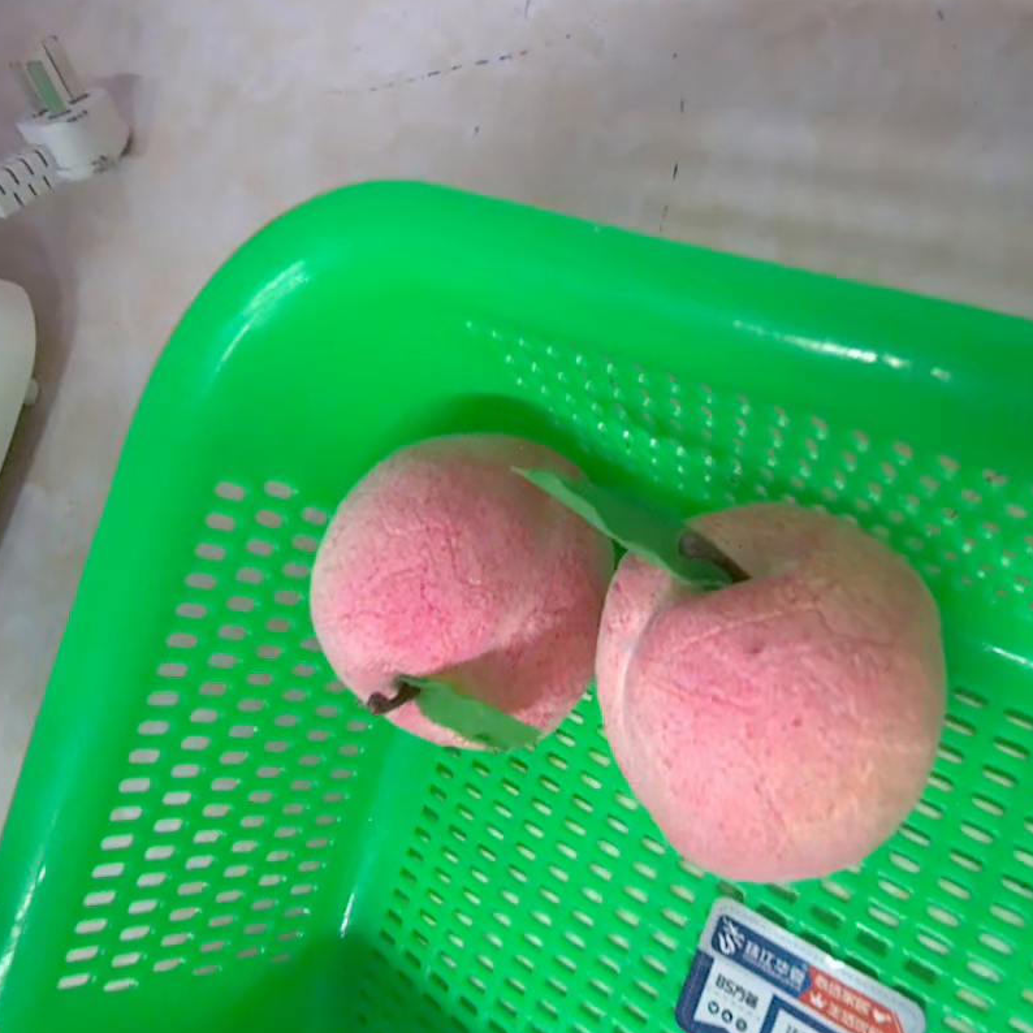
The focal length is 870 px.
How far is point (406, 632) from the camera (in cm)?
19.3
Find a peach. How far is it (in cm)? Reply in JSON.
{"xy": [772, 688], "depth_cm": 15.8}
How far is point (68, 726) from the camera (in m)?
0.207
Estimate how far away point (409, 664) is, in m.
0.195
